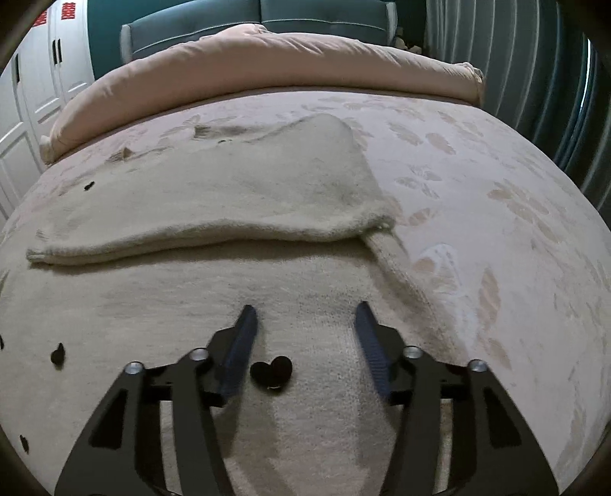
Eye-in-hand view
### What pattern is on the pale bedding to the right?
Leaves or flowers

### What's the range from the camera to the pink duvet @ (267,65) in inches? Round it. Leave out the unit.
19

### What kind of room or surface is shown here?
It is a bedroom, with the camera looking across a bed.

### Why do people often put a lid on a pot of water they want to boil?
The lid traps heat, so the water boils sooner.

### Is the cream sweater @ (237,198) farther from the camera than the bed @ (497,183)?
No.

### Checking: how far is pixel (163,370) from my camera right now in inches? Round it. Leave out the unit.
3

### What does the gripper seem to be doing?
Folding a garment

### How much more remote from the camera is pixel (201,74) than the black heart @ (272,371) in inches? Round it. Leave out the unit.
14

